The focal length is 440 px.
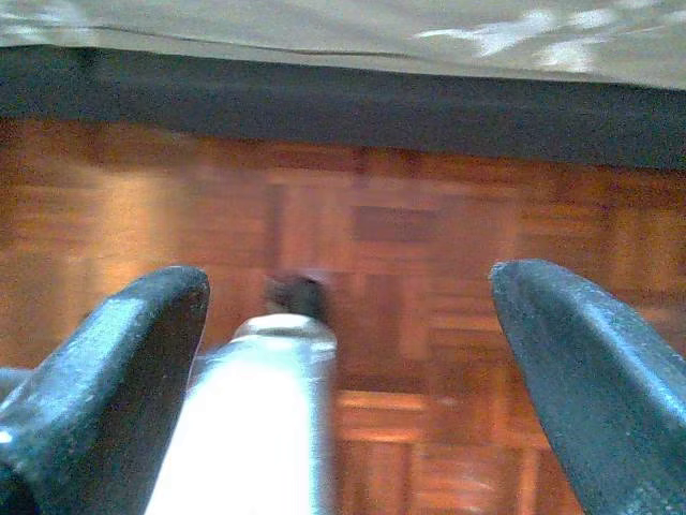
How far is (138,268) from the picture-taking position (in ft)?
2.19

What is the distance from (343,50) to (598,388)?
375 millimetres

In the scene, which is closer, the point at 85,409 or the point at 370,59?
the point at 85,409

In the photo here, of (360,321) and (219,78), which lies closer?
(219,78)

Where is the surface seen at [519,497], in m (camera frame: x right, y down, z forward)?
(0.280, 0.389, 0.689)

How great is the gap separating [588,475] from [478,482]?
0.72 meters

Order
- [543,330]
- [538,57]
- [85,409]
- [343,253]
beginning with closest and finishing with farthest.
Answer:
[85,409] → [543,330] → [538,57] → [343,253]

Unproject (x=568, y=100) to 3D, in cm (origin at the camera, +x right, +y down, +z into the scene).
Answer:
(20.9, -14.1, 40.2)

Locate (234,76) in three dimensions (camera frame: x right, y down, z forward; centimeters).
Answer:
(-10.5, -16.9, 41.7)

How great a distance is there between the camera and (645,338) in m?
0.06

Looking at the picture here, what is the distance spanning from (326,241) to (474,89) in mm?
324

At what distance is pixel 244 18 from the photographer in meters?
0.36

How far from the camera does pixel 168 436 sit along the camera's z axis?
81 mm

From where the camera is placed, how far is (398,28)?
35.6cm

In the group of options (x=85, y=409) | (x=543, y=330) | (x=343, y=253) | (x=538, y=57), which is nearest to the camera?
(x=85, y=409)

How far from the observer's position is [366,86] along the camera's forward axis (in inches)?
16.25

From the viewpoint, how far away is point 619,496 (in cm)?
6.4

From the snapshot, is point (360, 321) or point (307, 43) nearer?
point (307, 43)

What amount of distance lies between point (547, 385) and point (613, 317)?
0.02 meters

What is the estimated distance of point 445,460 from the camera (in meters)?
0.68

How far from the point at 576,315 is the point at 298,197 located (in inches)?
23.70

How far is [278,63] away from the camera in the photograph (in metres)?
0.41

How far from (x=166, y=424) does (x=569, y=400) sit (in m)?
0.07
